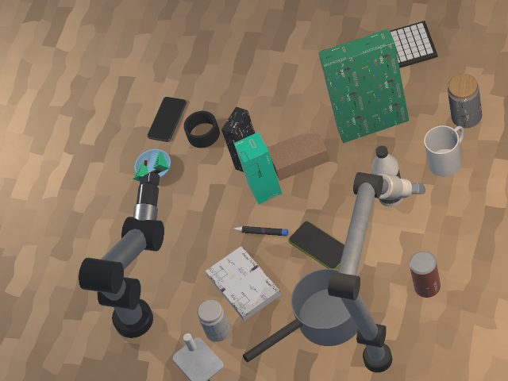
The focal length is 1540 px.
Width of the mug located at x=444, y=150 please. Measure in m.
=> 0.09 meters
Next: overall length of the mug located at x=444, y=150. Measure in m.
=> 0.13 meters
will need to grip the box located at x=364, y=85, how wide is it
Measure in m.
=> 0.19 meters
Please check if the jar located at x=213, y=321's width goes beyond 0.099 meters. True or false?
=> false
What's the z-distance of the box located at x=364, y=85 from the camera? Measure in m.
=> 3.97 meters
